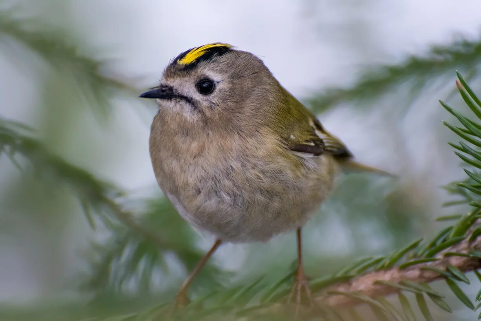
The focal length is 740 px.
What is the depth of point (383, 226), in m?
0.20
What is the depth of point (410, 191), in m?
0.20
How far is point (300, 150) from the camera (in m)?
0.19
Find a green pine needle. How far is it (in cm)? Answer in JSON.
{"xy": [460, 293], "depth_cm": 13.9}
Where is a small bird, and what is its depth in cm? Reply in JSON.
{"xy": [239, 152], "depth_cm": 17.3}
